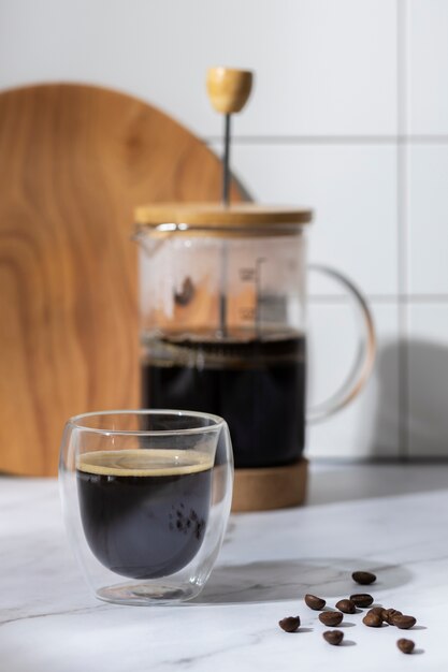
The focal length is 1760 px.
Input: Tell me which of the metal plunger rod at (x=227, y=104) and the double-walled glass cup sits nearer to the lens.
Output: double-walled glass cup
Input: Under 800 millimetres from the camera, the french press handle? True or false?
Output: False
Input: closer to camera: the point at (x=107, y=567) or the point at (x=345, y=67)?
Output: point at (x=107, y=567)
Input: Measure the straight-line distance from the french press at (x=235, y=323) to the wooden lid of french press at (x=220, y=214). Use mm. Digits only.
Output: 71
Input: How far back from the lens is the wooden lid of french press at (x=220, y=214)? Use mm. Digits only.
Output: 979
Input: Give me the depth of the french press at (x=235, y=323). Use mm. Digits only.
Output: 1015
Input: distance from camera to the point at (x=98, y=196)? Use mm. Digits only.
Output: 1098
